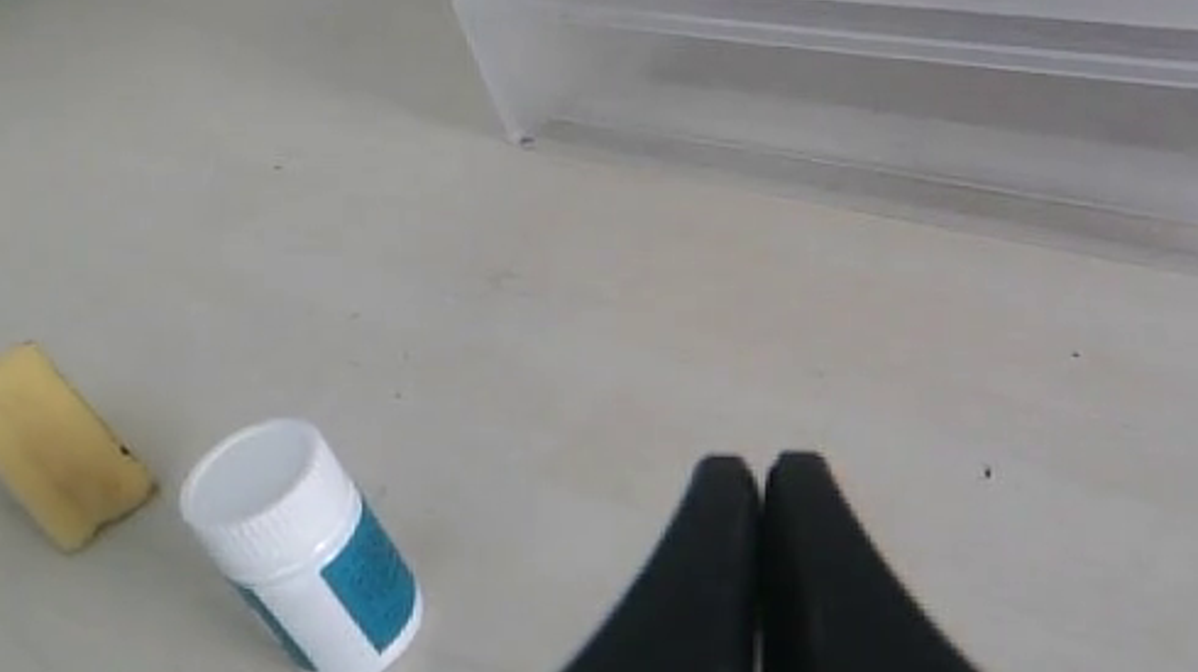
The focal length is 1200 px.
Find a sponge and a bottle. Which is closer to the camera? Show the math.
Sponge: at (59, 445), depth ~ 39.3 cm
Bottle: at (301, 558), depth ~ 29.6 cm
Compare the depths: 29.6 < 39.3
Closer: bottle
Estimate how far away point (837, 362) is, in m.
0.39
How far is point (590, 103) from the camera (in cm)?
51.6
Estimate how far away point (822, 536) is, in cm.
9.8
